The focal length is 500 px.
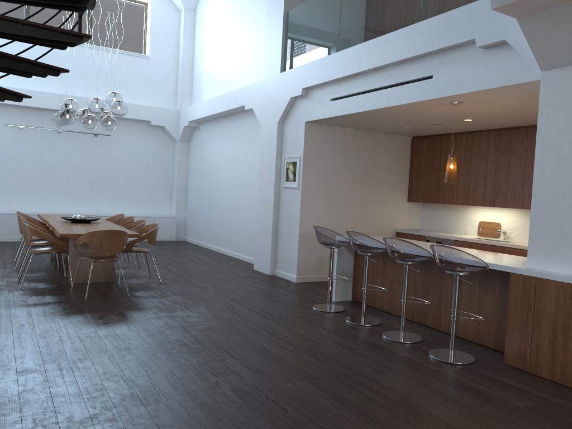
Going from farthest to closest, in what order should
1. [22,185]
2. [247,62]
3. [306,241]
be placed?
[22,185]
[247,62]
[306,241]

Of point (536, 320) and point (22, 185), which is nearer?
point (536, 320)

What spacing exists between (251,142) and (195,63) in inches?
162

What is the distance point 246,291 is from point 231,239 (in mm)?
3626

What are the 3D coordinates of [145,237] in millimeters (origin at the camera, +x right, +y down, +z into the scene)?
(-1973, 326, 6956)

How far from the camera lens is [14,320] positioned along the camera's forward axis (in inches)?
191

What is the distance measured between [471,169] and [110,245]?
5.36 m

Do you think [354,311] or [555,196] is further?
[354,311]

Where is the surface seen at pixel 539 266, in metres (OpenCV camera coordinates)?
(2.14, 0.44, 4.19)

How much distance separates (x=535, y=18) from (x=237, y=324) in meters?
3.86

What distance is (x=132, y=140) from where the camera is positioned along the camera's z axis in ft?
40.6

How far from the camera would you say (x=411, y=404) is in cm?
337

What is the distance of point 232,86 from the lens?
34.7 feet

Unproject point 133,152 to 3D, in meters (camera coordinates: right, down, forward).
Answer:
(-3.82, -1.56, 12.42)

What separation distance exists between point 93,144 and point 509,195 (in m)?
9.32

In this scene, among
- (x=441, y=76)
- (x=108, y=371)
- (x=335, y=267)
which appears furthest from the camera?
(x=335, y=267)

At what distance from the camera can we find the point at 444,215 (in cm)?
855

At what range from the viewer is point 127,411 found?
9.99 feet

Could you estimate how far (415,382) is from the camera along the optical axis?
3776 mm

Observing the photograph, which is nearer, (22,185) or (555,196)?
(555,196)

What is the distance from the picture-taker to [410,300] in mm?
5698

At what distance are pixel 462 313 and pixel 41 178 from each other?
9.95 m

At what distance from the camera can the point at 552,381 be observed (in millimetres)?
3972
